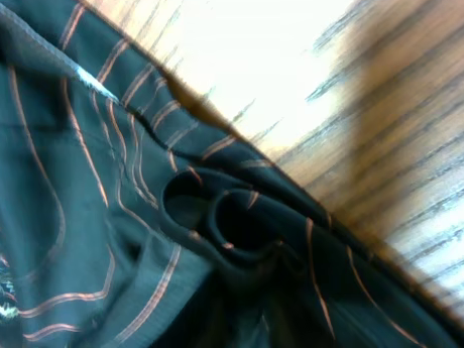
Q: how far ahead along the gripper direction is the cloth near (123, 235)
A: 1.6 cm.
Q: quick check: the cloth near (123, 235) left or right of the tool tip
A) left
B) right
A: A
